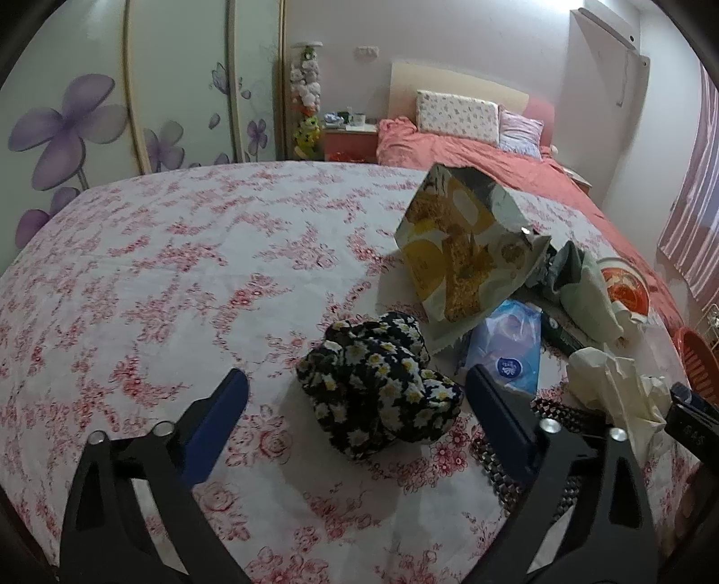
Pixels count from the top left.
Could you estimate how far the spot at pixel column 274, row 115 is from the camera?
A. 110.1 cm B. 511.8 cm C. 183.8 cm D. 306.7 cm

C. 183.8 cm

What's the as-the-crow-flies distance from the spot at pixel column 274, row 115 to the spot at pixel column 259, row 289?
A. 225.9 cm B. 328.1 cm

A. 225.9 cm

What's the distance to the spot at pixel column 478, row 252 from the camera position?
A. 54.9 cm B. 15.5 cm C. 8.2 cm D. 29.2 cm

B. 15.5 cm

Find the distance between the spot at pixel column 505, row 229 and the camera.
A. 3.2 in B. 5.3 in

B. 5.3 in

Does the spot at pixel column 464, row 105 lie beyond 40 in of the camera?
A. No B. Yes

B. Yes

